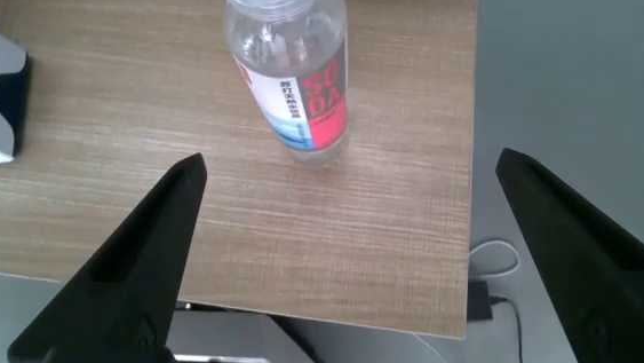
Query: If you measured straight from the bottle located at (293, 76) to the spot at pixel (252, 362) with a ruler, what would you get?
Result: around 72.8cm
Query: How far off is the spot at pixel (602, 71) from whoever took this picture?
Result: around 105.9cm
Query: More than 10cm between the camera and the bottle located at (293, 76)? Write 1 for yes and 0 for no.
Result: 1
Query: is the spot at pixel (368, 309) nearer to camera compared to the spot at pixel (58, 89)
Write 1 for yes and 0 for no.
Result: 1
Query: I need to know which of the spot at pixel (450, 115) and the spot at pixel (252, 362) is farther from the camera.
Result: the spot at pixel (252, 362)
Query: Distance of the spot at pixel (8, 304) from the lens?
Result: around 100.4cm
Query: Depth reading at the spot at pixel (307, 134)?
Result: around 23.8cm
